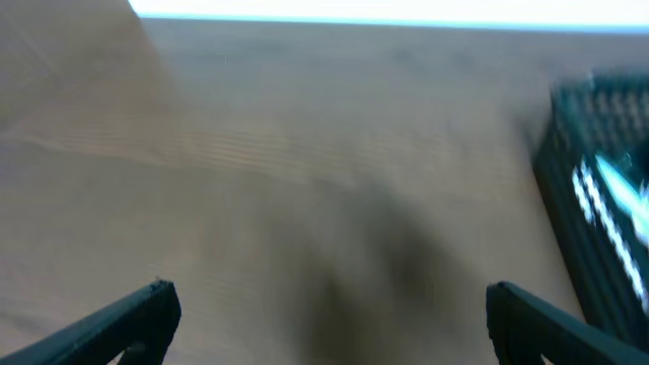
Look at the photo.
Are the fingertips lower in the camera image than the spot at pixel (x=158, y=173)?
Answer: yes
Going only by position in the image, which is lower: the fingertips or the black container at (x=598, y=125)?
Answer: the fingertips
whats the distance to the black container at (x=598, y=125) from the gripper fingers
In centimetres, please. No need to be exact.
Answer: 35 cm
